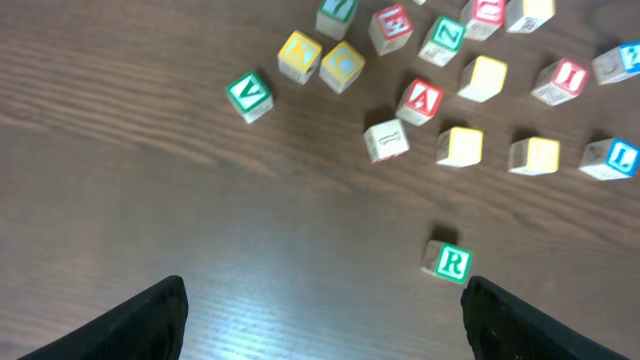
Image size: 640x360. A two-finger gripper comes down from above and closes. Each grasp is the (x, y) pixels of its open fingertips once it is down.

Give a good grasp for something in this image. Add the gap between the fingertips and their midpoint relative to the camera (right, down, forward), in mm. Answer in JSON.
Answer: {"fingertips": [[354, 153], [409, 133]], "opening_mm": 58, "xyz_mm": [58, -36, 316]}

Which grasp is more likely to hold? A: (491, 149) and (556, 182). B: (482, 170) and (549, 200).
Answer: A

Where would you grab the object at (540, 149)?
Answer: [[524, 185], [525, 131]]

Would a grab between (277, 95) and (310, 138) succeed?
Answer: No

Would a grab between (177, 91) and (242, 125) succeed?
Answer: No

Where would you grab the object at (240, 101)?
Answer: [[229, 117], [274, 85]]

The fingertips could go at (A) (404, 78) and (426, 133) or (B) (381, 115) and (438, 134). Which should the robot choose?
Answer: A

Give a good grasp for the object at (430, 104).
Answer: [[390, 94], [437, 117]]

